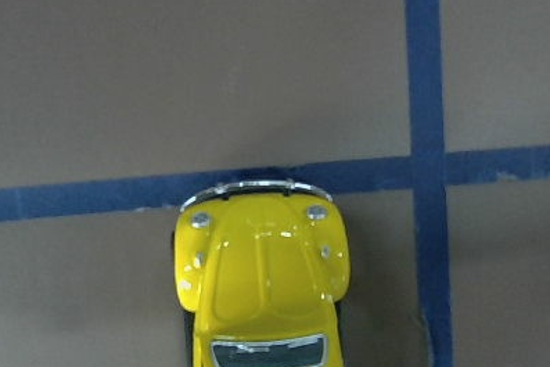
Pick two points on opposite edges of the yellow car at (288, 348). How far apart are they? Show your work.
Real size ≈ 3.9 cm
Opposite edges: (193, 352), (341, 347)
Size in pixels = √((341 − 193)² + (352 − 347)²) = 148 px
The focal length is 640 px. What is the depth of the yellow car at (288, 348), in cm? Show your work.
Depth = focal length × real size / size in pixels = 640 × 3.9 / 148 = 16.9 cm
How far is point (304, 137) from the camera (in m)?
0.190
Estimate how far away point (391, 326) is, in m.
0.198
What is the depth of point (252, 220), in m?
0.171
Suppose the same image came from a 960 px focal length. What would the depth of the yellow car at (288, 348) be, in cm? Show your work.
Depth = focal length × real size / size in pixels = 960 × 3.9 / 148 = 25.3 cm
